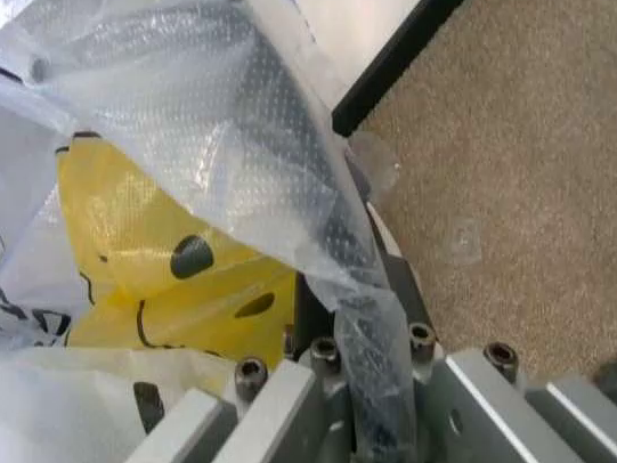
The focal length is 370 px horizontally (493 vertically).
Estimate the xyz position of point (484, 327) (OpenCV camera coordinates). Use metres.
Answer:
(0.195, 0.080, 0.409)

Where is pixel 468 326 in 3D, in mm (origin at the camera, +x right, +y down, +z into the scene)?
(181, 81, 420)

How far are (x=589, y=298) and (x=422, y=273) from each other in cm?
16.7

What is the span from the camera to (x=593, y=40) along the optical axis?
38.1cm

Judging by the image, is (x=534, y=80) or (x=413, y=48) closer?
(x=534, y=80)

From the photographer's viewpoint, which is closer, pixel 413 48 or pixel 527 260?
pixel 527 260

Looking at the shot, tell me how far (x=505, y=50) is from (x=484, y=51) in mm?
24

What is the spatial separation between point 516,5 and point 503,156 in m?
0.135

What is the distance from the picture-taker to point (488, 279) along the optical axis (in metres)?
0.414

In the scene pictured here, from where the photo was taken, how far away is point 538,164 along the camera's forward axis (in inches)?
15.73

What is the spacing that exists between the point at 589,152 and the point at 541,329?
0.461 ft

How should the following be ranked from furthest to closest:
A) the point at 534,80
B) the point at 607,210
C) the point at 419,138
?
the point at 419,138 → the point at 534,80 → the point at 607,210

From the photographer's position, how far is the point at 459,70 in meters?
0.468

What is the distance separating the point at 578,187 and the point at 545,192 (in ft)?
0.093

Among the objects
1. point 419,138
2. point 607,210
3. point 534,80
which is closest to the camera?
point 607,210

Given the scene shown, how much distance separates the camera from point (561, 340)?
36.3 centimetres

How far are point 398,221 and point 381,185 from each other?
0.156 ft

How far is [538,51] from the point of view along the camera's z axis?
1.355 feet

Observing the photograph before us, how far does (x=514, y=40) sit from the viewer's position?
0.431 metres

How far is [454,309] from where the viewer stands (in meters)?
0.431

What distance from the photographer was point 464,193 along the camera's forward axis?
44.4 cm

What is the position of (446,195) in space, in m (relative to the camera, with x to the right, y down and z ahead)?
(0.169, -0.033, 0.457)
